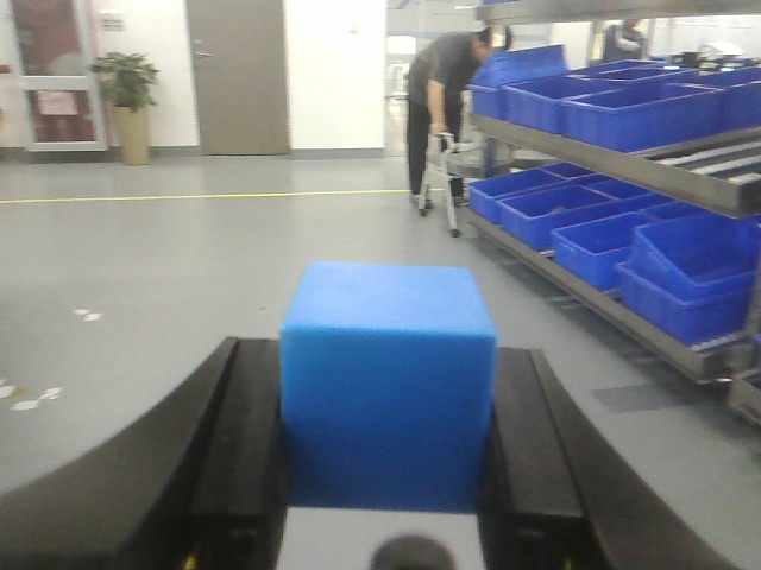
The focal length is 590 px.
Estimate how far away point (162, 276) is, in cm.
273.4
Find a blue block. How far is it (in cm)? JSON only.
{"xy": [389, 344], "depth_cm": 8.9}
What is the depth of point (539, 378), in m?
0.104
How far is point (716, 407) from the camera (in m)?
1.862
